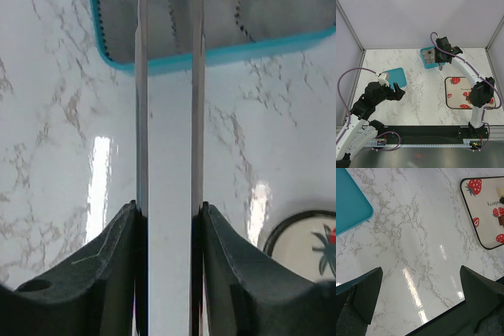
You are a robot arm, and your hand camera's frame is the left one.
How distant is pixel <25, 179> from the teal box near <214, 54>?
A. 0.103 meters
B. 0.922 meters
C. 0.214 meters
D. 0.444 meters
C
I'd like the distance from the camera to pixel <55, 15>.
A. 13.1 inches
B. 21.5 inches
A
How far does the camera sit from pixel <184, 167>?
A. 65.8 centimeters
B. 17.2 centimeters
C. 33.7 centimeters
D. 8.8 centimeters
C
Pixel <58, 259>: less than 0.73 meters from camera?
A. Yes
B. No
A
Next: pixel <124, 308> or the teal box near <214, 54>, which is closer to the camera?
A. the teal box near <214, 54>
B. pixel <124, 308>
B
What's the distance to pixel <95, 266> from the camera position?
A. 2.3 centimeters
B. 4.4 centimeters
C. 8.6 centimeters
C
